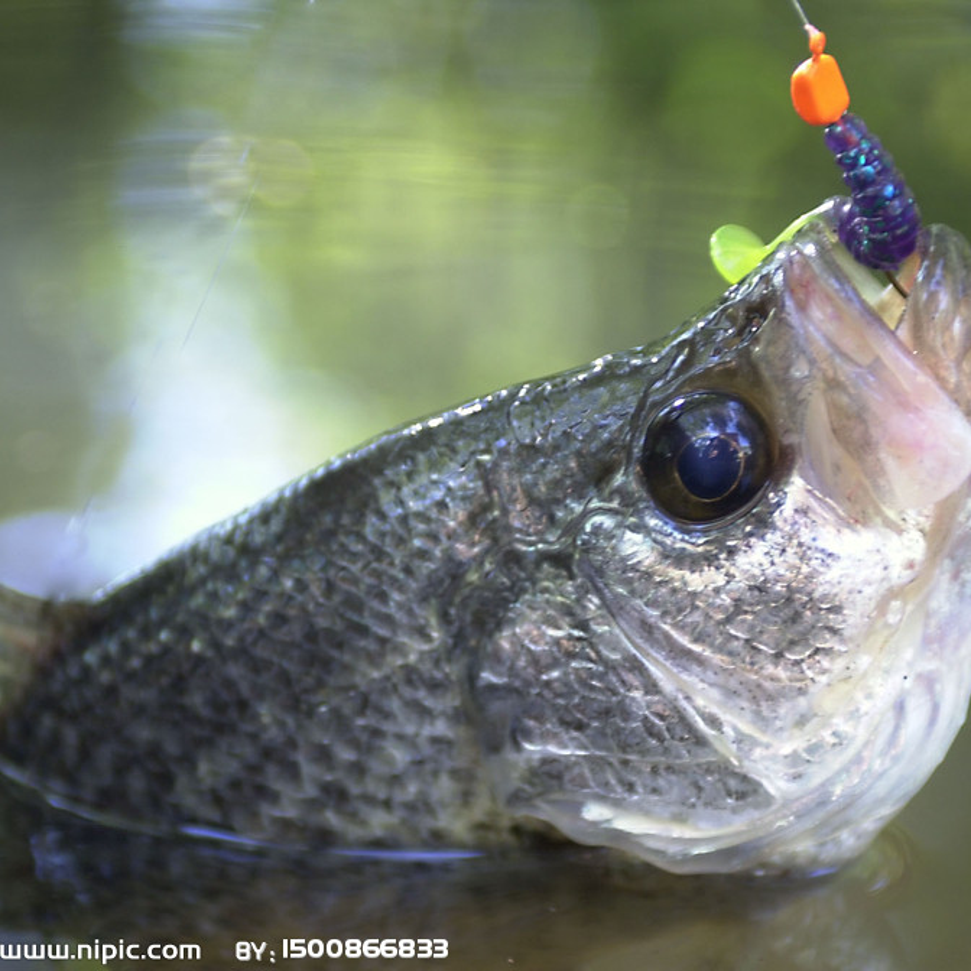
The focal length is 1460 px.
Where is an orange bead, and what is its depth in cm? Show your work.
Pixel: (818, 84)
Opposite edges: (809, 23), (822, 124)
Size in pixels = √((822 − 809)² + (124 − 23)²) = 102 px
Physical size ≈ 1.0 cm
Distance from the camera = focal length × physical size ÷ size in pixels = 1460 × 1.0 ÷ 102 = 14.3 cm
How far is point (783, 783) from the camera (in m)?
0.143
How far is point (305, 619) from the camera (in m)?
0.159
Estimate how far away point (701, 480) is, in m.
0.141
